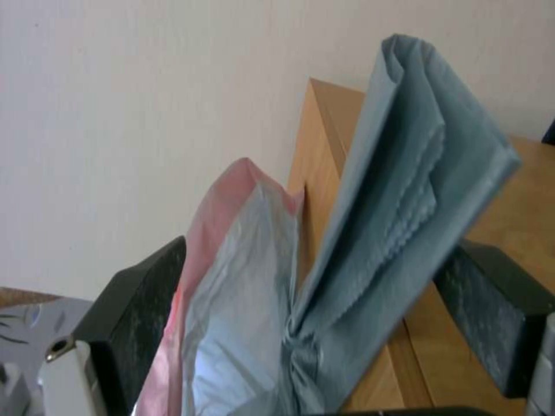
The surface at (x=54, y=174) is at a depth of 44 cm.
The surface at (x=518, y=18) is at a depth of 39 cm.
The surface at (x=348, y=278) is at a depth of 14 cm.
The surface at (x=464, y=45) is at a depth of 40 cm.
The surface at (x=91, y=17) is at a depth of 36 cm.
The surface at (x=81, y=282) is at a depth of 54 cm.
